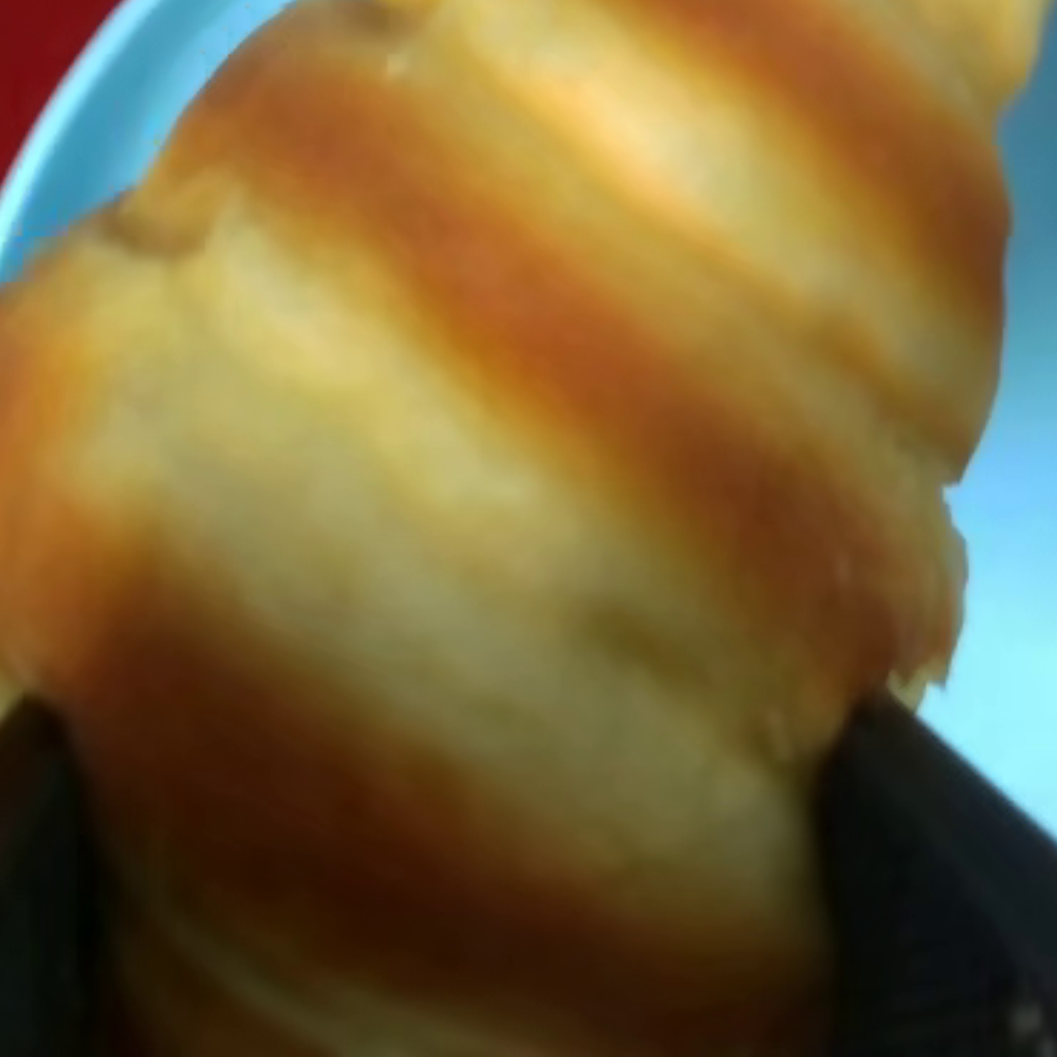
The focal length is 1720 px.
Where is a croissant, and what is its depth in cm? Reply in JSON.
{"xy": [440, 485], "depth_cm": 9.8}
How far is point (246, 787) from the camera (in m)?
0.097
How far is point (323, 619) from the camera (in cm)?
9.7
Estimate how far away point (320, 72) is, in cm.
10.9
